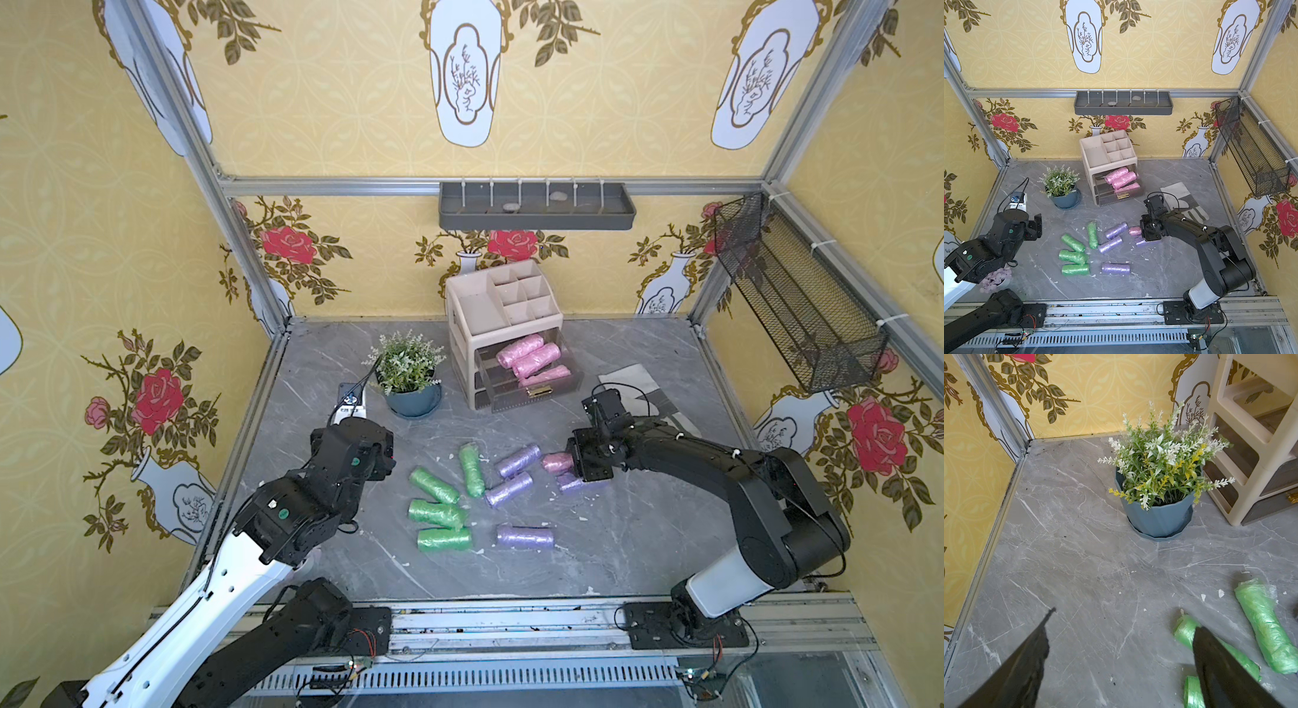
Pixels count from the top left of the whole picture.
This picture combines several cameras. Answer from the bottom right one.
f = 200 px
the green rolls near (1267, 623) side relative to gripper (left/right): right
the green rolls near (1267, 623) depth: 11 inches
